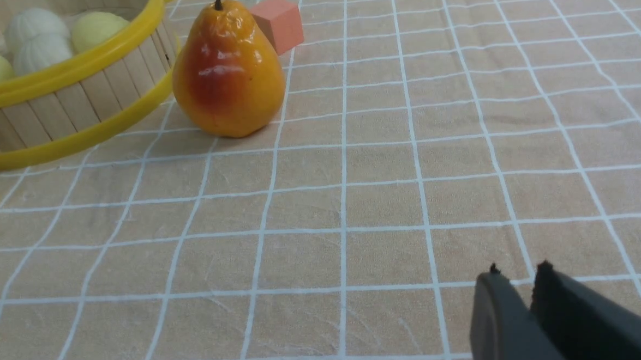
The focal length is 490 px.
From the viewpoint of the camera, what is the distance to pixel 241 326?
24.8 centimetres

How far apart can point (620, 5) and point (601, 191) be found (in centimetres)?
23.8

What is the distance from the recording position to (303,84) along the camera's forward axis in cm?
40.9

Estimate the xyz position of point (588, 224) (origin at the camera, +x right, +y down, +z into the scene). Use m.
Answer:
(0.143, 0.024, 0.265)

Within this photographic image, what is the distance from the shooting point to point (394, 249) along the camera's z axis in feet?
0.89

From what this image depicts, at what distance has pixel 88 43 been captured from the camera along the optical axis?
38.3 cm

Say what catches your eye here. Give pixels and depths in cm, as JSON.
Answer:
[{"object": "pear", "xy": [229, 72], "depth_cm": 32.3}, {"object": "coral block", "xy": [280, 24], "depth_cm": 43.6}]

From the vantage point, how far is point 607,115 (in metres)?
0.33

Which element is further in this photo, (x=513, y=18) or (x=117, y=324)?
(x=513, y=18)

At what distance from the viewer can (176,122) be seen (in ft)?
1.28

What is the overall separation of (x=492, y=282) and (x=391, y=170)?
21.8cm

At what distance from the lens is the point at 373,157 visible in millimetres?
330

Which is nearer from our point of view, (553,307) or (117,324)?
(553,307)

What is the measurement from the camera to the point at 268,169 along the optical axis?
336 millimetres

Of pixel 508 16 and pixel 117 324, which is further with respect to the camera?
pixel 508 16

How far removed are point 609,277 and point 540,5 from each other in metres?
0.30

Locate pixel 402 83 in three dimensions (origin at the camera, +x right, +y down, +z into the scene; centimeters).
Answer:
(6.4, -7.6, 39.1)

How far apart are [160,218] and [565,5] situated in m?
0.39
